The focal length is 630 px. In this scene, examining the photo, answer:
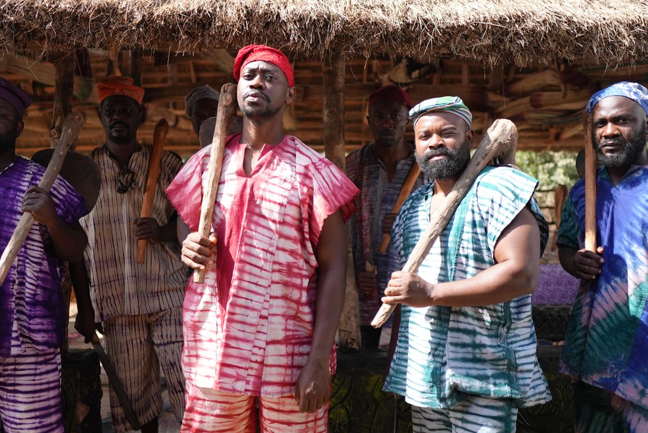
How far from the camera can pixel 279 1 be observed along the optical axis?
9.92 feet

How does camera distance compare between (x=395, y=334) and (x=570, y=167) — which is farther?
(x=570, y=167)

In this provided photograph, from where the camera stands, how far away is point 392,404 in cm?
324

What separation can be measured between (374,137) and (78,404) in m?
2.19

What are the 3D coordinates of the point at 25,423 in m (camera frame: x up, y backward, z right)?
(-0.86, -2.63, -1.24)

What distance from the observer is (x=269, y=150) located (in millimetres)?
2417

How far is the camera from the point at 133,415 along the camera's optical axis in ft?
11.0

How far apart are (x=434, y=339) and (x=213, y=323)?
82cm

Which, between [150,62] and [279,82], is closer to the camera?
[279,82]

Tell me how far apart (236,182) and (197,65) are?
4.23m

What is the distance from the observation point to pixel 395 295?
2129mm

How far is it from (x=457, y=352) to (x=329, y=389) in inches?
19.0

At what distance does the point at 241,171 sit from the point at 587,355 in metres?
1.58

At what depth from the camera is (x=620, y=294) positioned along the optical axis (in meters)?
2.48

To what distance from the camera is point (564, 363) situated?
267 cm

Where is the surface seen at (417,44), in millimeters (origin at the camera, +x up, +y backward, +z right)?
(845, -3075, 462)

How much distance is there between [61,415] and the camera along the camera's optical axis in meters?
2.75

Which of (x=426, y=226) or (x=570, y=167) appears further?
(x=570, y=167)

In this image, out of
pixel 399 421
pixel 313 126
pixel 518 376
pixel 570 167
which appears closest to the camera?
pixel 518 376

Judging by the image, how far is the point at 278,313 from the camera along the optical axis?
7.70ft

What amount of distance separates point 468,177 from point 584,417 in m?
1.19

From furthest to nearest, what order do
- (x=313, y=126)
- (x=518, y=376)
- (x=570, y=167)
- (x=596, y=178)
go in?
(x=570, y=167) → (x=313, y=126) → (x=596, y=178) → (x=518, y=376)

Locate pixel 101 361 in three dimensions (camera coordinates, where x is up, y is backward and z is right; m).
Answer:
(-0.76, -3.33, -1.18)
